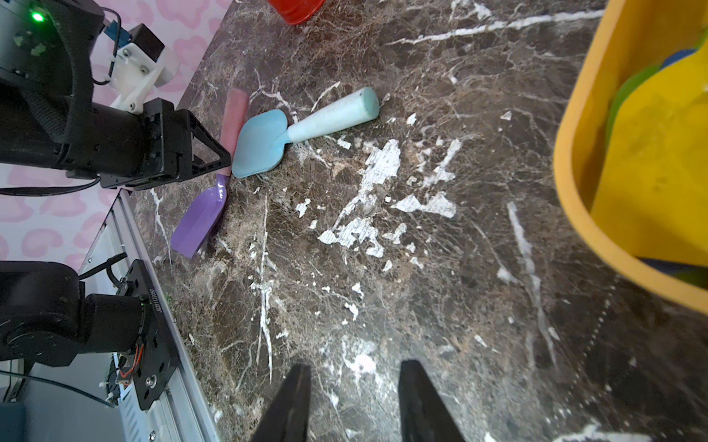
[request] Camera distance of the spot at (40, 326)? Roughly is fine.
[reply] approximately 29 centimeters
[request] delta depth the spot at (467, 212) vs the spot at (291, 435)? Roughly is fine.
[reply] approximately 13 centimeters
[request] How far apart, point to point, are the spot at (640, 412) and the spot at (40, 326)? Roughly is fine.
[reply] approximately 46 centimeters
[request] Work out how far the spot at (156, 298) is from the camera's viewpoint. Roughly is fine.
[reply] approximately 40 centimeters
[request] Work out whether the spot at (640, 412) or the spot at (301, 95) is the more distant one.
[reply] the spot at (301, 95)
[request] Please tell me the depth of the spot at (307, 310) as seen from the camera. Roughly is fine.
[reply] approximately 26 centimeters
